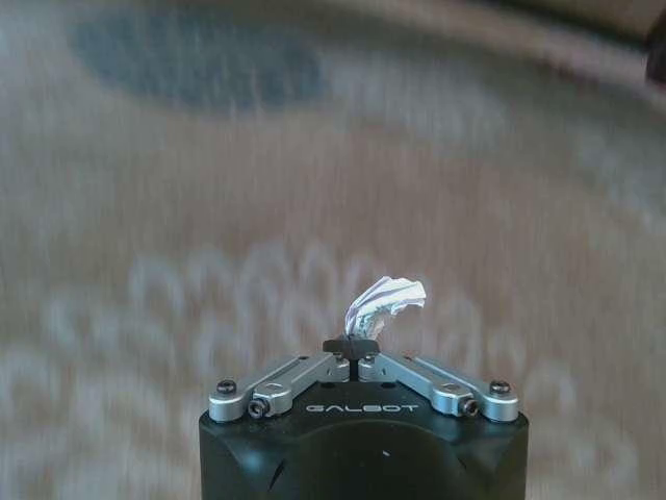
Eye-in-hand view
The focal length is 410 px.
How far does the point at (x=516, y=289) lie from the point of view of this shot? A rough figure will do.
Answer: 40 centimeters
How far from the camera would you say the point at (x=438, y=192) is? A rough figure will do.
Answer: 49 centimeters
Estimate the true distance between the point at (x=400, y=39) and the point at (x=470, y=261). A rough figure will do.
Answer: 70 centimeters
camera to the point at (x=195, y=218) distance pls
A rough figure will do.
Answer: 37 centimeters
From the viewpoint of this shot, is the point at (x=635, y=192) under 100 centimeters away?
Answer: yes
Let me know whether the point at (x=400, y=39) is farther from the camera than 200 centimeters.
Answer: no
